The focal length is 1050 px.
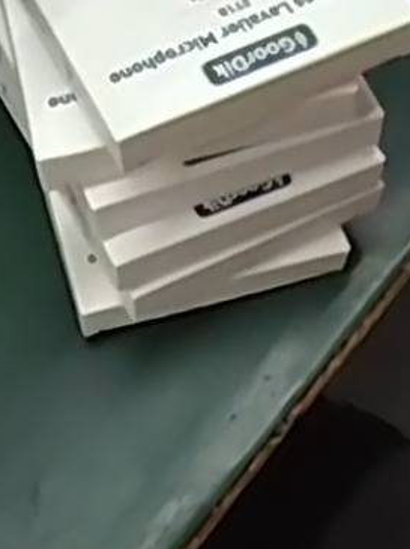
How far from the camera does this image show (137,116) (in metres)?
0.29

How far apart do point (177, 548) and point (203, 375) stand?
0.06 m

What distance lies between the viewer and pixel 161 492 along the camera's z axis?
0.37m

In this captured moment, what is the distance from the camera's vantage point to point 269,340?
392 mm

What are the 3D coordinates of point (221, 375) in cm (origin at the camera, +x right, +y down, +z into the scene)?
(0.6, 3.6, 38.7)

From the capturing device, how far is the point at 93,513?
364mm

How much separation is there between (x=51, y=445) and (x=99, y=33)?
0.15m

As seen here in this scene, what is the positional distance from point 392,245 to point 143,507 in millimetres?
139

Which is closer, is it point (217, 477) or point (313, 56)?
point (313, 56)

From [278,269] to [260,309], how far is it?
2.0 centimetres

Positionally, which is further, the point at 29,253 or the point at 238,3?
the point at 29,253

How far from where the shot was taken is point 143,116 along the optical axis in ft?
0.96

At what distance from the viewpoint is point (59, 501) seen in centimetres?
36.6

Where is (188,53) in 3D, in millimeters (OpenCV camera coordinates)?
(-5, -64, 302)

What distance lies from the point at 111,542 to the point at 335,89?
167 millimetres

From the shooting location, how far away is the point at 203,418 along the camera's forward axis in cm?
38.0

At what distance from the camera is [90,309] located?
37.3 centimetres

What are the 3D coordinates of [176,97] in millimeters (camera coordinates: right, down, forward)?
(-8, -51, 297)

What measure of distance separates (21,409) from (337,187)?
0.449ft

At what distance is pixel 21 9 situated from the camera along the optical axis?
13.32 inches

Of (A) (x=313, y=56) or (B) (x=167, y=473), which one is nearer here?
(A) (x=313, y=56)
